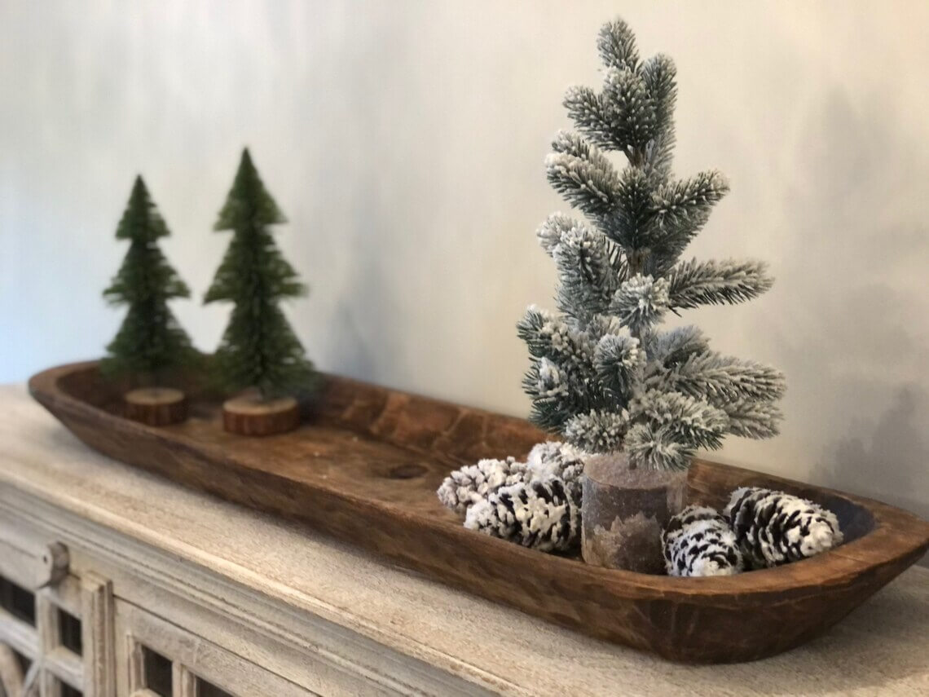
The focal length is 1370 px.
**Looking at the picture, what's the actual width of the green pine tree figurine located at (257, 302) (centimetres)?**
approximately 9.2 cm

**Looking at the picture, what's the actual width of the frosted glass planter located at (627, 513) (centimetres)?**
approximately 7.5 cm

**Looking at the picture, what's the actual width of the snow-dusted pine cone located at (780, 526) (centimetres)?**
approximately 4.7 cm

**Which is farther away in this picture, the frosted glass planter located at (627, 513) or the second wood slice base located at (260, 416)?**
the second wood slice base

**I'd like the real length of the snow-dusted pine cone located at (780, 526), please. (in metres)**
approximately 0.078 m

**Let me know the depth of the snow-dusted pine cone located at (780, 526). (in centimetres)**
approximately 88.1 cm

